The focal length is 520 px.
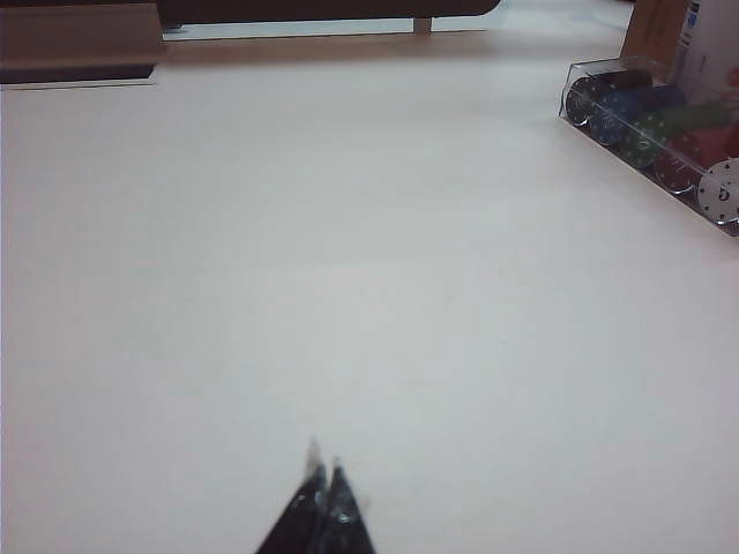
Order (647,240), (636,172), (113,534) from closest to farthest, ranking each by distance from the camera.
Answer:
(113,534), (647,240), (636,172)

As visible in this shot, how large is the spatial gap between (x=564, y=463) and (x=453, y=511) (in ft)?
0.171

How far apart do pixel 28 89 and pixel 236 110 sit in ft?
0.770

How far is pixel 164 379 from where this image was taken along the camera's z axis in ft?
0.829

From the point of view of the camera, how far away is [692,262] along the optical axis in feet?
1.054

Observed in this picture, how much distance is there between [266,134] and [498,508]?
367 millimetres

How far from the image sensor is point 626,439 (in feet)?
0.742

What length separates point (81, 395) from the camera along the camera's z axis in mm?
245

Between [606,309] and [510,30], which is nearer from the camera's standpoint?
[606,309]

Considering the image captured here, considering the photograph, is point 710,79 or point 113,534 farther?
point 710,79

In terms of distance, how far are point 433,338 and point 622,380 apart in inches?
3.61

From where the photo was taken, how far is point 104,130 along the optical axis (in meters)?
0.469

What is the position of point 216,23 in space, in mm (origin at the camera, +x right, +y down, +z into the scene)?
(-199, -313, 657)

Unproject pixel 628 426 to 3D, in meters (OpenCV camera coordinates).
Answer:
(0.111, 0.066, 0.231)

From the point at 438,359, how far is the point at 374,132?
0.884ft

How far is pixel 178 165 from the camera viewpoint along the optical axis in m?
0.419

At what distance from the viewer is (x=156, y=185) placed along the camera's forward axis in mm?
396

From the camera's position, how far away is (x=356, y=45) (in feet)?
2.180

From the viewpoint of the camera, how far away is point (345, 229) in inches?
13.79

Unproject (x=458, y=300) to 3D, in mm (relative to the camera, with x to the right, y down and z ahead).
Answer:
(47, 14, 295)

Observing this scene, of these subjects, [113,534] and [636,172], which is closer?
[113,534]

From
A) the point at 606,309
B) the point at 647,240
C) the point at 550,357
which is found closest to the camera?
the point at 550,357

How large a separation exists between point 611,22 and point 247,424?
0.768 meters
